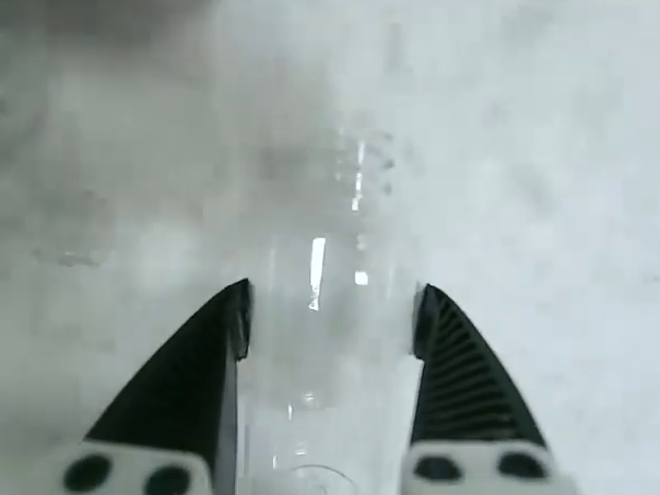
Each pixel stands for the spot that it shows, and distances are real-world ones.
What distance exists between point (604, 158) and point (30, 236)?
6.63 inches

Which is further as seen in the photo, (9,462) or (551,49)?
(9,462)

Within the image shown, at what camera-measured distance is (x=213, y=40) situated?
4.98 inches

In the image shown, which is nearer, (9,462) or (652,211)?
(652,211)

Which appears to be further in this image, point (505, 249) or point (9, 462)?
point (9, 462)

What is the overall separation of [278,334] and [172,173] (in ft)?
0.203

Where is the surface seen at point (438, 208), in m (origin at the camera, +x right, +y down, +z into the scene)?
(0.031, -0.011, 0.144)

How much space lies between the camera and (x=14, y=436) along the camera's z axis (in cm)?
18.8

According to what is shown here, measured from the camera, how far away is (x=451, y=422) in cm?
9.0

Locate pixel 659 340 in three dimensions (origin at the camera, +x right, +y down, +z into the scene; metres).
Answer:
(0.104, 0.029, 0.159)

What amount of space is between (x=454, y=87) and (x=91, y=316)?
0.133 m

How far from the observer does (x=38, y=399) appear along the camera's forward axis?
0.179 meters

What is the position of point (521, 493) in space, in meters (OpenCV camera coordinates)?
(0.027, 0.035, 0.072)

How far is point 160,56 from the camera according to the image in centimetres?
12.9

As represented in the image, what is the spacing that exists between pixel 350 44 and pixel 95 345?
127 mm

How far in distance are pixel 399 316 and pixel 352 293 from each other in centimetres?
1.7

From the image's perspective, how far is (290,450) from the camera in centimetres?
18.6

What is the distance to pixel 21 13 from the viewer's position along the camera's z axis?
0.411ft

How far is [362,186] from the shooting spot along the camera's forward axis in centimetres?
14.1

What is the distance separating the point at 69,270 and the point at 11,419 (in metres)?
0.073

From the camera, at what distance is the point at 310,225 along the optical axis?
147 mm
